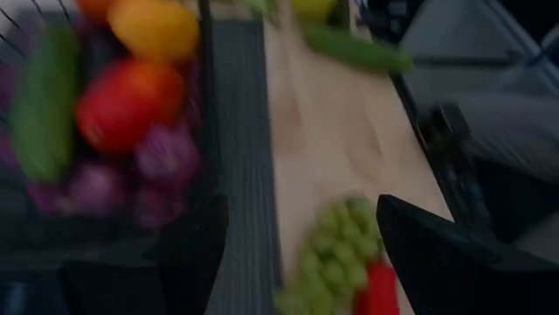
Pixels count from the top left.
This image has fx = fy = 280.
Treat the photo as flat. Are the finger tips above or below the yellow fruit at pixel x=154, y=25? Below
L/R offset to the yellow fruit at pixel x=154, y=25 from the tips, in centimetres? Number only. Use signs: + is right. -11.7
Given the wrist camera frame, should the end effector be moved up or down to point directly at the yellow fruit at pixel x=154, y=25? up
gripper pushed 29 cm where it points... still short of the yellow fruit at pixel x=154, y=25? No
